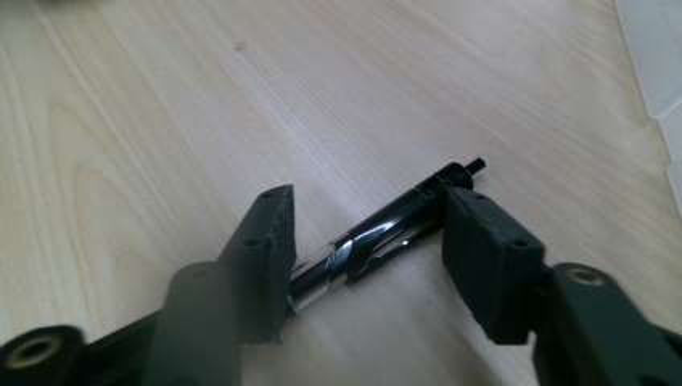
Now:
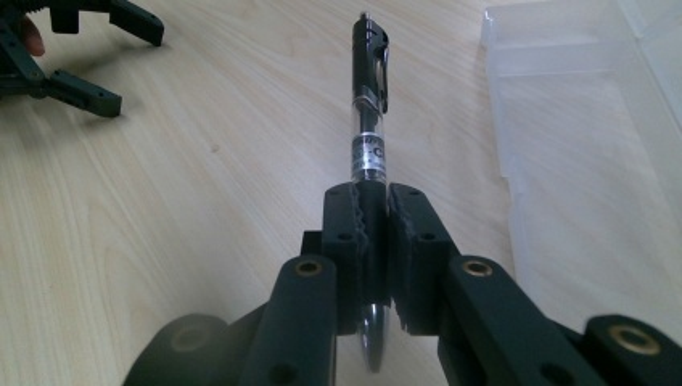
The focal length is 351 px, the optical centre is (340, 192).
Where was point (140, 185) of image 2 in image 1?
[129, 85]
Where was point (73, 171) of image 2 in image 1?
[25, 57]
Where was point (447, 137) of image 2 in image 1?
[566, 62]
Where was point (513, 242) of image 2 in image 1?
[678, 203]
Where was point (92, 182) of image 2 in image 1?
[55, 74]
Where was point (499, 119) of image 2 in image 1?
[635, 46]
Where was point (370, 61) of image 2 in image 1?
moved
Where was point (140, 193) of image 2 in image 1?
[129, 95]
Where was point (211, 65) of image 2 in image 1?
out of view
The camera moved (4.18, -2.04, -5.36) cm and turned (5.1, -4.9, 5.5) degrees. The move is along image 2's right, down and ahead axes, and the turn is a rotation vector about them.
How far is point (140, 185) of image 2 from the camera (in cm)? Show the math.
In image 1: (129, 85)
Lens distortion: small
Without the rotation = (129, 85) rotated by (-5.1, 4.9, -5.5) degrees = (164, 140)
Disparity in y = 140 - 185 = -45 px
Pixels from centre = 140 - 192 = -52 px
Depth = (focal length * move down - pixels from centre * move ahead) / disparity = (351 * (-2.04) - (-52) * (-5.36)) / (-45) = (-716.04 - 278.72) / (-45) = -994.76 / (-45) = 22.1 cm
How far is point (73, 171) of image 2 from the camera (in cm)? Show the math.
In image 1: (25, 57)
Lens distortion: small
Without the rotation = (25, 57) rotated by (-5.1, 4.9, -5.5) degrees = (73, 126)
Disparity in y = 126 - 171 = -45 px
Pixels from centre = 126 - 192 = -66 px
Depth = (focal length * move down - pixels from centre * move ahead) / disparity = (351 * (-2.04) - (-66) * (-5.36)) / (-45) = (-716.04 - 353.76) / (-45) = -1069.8 / (-45) = 23.8 cm
